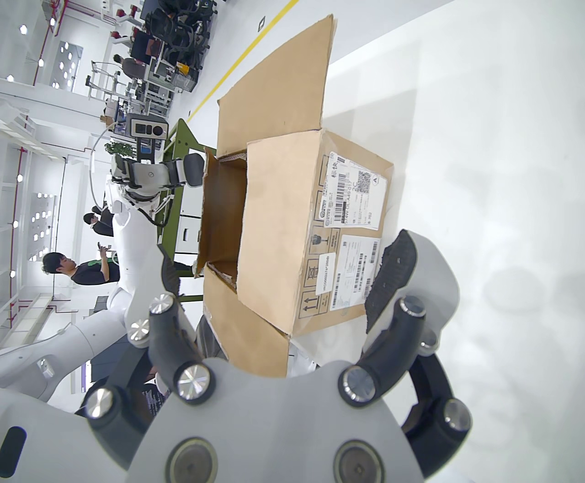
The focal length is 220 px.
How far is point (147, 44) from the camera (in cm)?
327.0
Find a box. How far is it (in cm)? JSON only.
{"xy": [295, 198], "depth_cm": 24.3}
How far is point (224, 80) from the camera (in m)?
2.74
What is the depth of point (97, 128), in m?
4.59
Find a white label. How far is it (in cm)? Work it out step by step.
Location: (358, 252)
Edges: (350, 306), (360, 236)
Span in pixels = √((360 - 350)² + (306 - 236)²) = 71 px
True span ≈ 9.9 cm
Distance from the camera = focal length × true span / span in pixels = 220 × 9.9 / 71 = 30.7 cm
